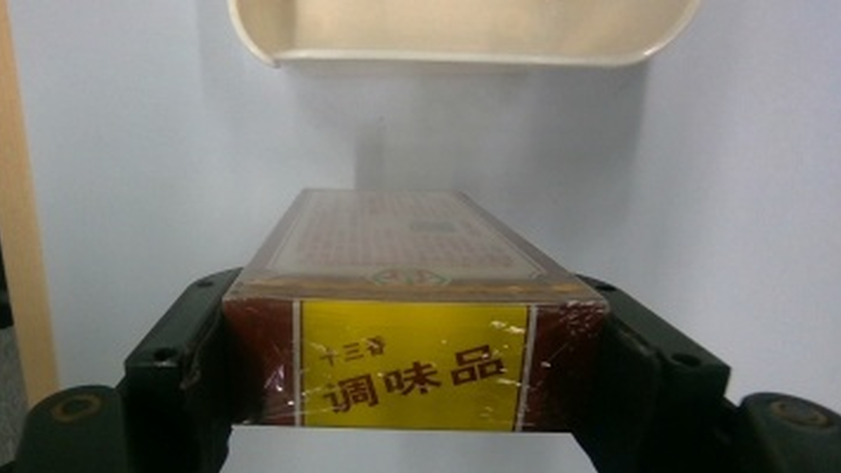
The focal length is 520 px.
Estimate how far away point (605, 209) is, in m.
0.251
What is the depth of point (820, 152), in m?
0.242
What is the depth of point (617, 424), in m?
0.071
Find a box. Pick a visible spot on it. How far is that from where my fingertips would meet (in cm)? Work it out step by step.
Where the fingertips would meet: pixel (387, 313), depth ≈ 11.2 cm
Box: pixel (412, 325), depth ≈ 6.9 cm
Forward = object depth − fingertip depth = 6.9 − 11.2 = -4.3 cm
Right of the fingertips ≈ 0.0 cm
Down from the fingertips ≈ -0.1 cm
Total distance = √(forward² + right² + down²) = √((-4.3)² + 0.0² + (-0.1)²) = 4.3 cm
